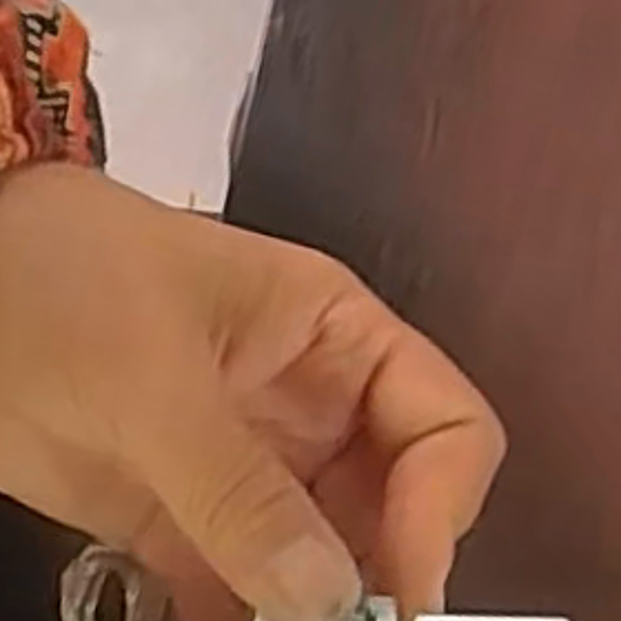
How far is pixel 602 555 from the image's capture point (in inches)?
12.37

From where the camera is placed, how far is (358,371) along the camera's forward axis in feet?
0.838

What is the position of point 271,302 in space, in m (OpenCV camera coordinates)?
(-0.007, -0.002, 0.254)

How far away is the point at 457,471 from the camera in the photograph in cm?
24.7

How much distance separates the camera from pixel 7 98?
0.260 m

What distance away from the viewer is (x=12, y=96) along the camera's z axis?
10.29 inches

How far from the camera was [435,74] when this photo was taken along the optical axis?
36.1 cm

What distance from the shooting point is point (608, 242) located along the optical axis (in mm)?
344

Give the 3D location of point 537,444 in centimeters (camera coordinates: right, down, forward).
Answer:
(5.6, 3.3, 32.5)

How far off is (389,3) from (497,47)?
0.033 meters

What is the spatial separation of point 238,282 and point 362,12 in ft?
0.463

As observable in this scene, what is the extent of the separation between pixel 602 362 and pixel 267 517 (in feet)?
0.422

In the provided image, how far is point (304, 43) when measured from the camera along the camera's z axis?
1.189 feet

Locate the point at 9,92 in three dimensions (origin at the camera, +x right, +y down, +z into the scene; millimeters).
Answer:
(-59, -43, 261)

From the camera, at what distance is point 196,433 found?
9.20 inches

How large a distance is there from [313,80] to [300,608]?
0.173 meters

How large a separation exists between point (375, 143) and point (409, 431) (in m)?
0.121

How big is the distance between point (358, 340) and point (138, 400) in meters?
0.047
